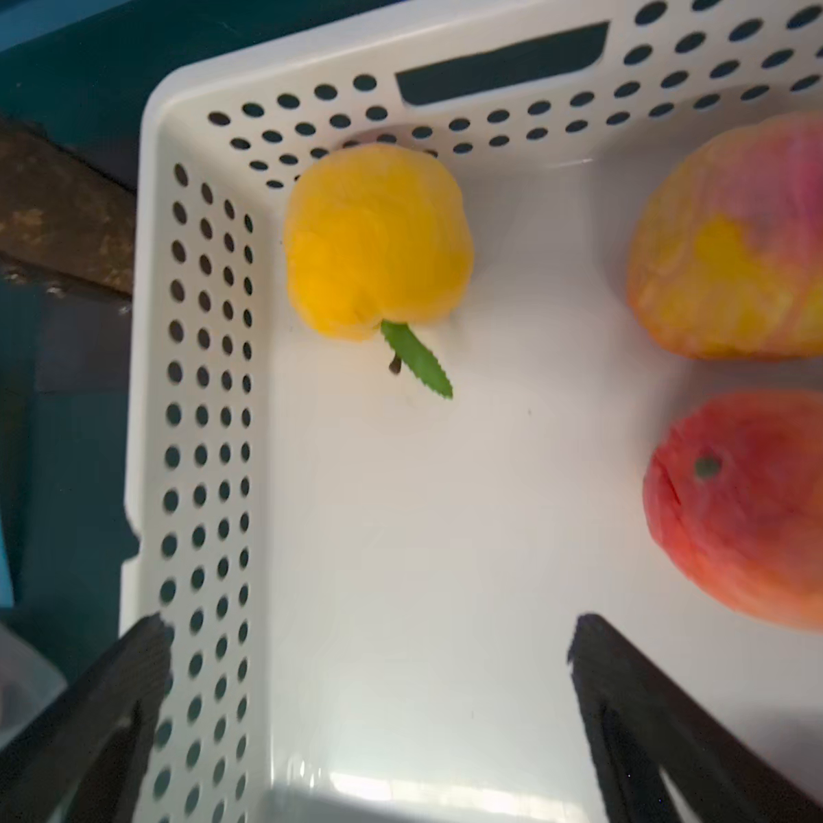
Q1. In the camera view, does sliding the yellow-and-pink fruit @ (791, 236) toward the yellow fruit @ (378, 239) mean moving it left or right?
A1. left

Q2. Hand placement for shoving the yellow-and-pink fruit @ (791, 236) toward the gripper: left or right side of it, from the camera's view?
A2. right

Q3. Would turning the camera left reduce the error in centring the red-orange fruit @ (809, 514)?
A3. no

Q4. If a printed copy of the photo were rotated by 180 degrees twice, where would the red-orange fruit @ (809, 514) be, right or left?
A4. right

